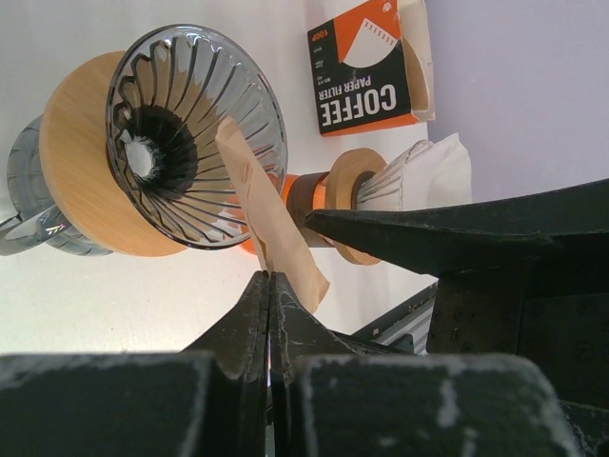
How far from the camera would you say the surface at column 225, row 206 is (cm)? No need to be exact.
The range from the camera to the surface at column 225, row 206 is 24 centimeters.
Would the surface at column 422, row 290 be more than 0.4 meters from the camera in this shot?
Yes
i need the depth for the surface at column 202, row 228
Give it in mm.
The surface at column 202, row 228 sits 212 millimeters from the camera.
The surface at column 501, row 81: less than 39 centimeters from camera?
No
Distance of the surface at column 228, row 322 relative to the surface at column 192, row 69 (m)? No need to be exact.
From the surface at column 192, row 69 to the surface at column 228, row 322 it is 0.16 meters.
